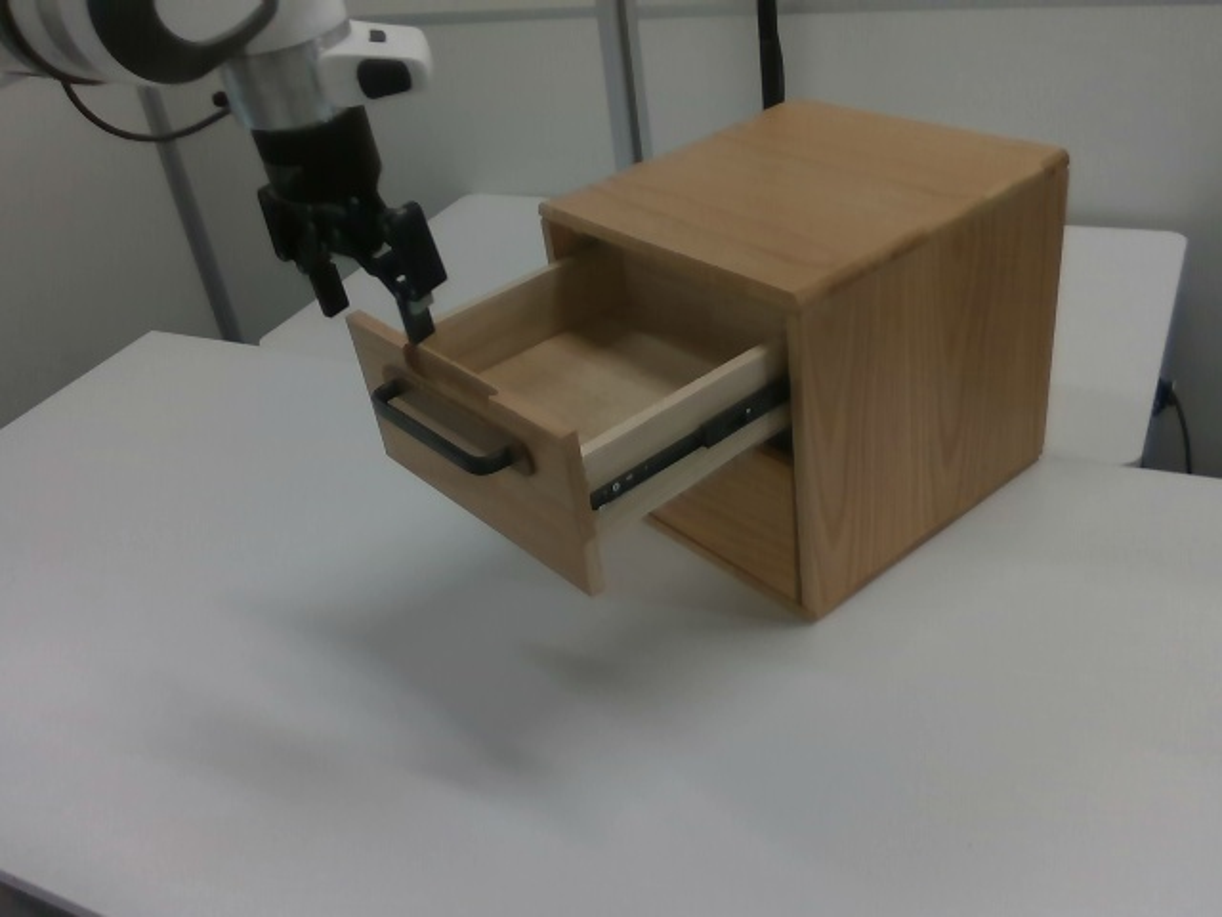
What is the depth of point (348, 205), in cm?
76.9
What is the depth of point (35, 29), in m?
0.621
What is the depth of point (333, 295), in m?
0.871
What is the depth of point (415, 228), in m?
0.766
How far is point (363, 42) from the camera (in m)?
0.714
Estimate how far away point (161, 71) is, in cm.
62.1
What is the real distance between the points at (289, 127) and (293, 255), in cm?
14.1
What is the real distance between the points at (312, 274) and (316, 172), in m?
0.127
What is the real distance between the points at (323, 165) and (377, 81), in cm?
6.4
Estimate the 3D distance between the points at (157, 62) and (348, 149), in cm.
15.1
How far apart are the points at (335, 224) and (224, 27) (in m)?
0.174
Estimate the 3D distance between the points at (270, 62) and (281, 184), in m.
0.086
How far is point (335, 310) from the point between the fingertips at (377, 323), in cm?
4.3
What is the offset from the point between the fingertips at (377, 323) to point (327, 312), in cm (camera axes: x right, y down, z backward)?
-4.0, -1.0, -1.5
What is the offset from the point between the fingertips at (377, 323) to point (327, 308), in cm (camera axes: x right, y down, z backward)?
-4.0, -1.3, -1.4
